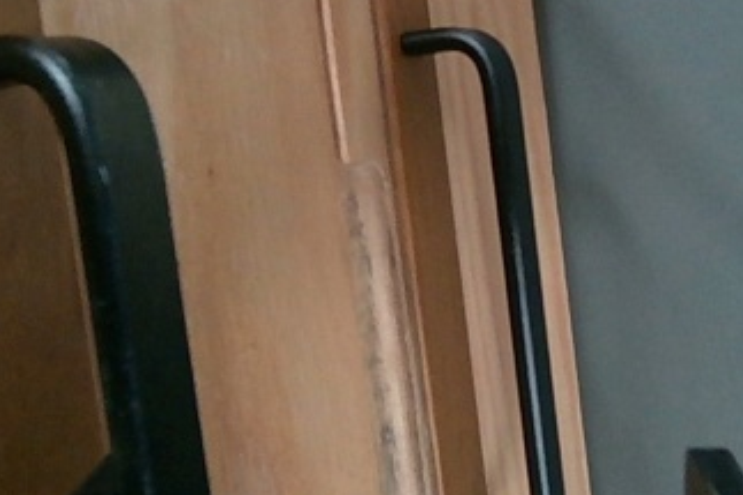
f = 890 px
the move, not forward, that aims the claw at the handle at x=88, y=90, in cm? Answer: Left 4.5 cm / up 6.6 cm
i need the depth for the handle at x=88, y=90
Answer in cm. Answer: 12.6 cm
